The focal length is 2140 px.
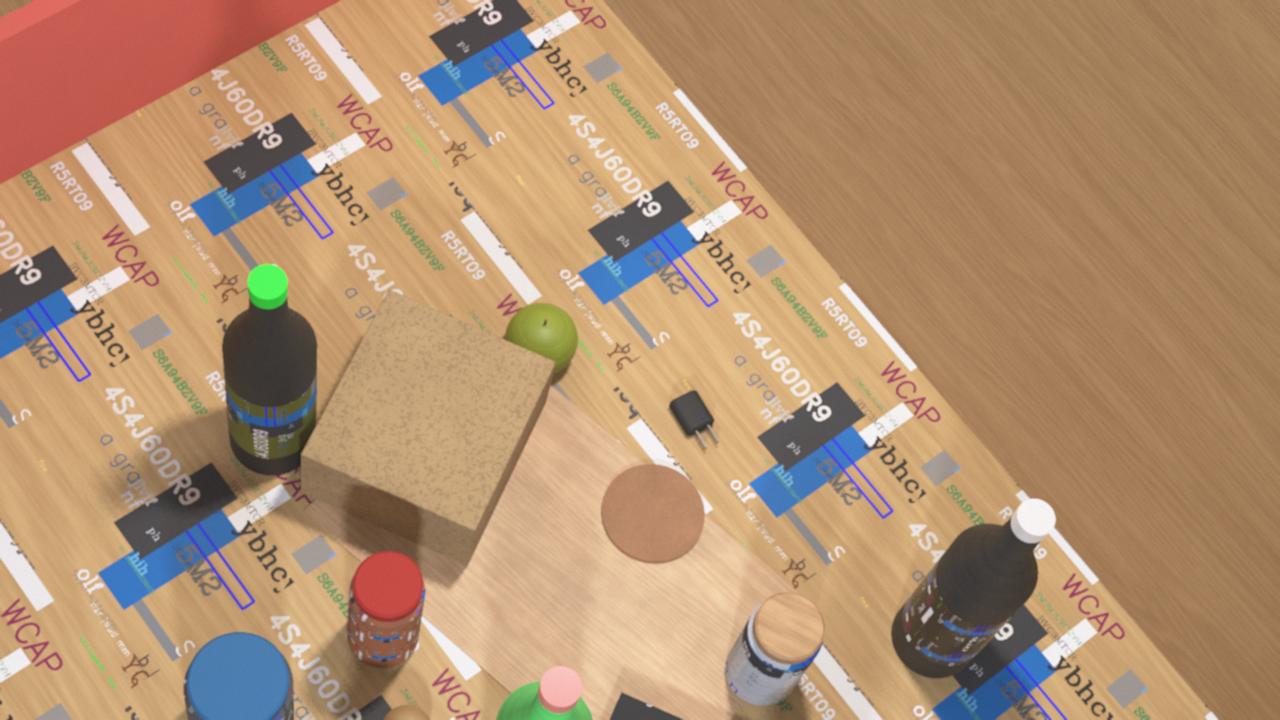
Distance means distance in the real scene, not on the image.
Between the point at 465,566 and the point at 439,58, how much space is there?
523 millimetres

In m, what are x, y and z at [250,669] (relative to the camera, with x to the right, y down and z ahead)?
(-0.303, 0.241, 1.670)

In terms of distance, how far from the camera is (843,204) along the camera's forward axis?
3.128 m

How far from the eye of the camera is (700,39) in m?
3.215

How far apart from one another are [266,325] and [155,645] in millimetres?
325

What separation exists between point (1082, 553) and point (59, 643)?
158.8cm

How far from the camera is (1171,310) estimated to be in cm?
313.0

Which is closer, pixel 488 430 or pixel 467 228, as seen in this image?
pixel 488 430

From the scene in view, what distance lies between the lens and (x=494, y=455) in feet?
5.983

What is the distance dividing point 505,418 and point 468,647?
199 millimetres

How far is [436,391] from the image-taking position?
184.1cm

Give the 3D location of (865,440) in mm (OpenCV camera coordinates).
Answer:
(208, 74, 1980)

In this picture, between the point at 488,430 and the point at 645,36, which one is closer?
the point at 488,430

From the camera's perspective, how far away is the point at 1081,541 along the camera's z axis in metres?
2.953

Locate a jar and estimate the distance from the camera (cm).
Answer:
(775,648), 174.1 cm

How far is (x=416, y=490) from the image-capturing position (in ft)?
5.907

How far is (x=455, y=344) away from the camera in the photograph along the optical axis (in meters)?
1.863
